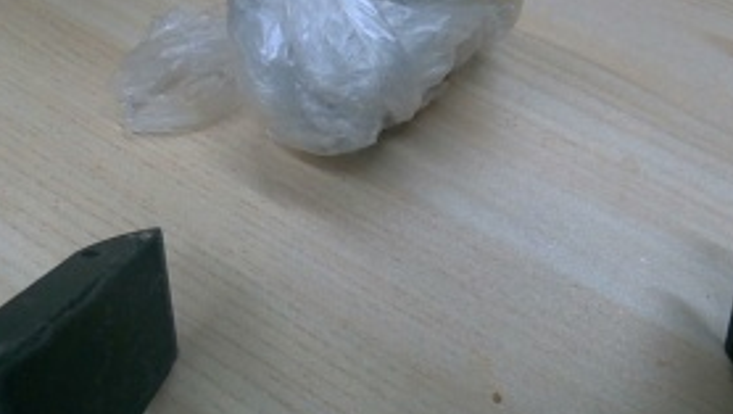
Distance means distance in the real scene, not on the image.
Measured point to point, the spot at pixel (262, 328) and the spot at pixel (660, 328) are three inches apart.
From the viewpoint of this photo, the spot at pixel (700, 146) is four inches away.
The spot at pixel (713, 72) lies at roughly five inches from the camera.
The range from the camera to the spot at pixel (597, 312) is four inches.
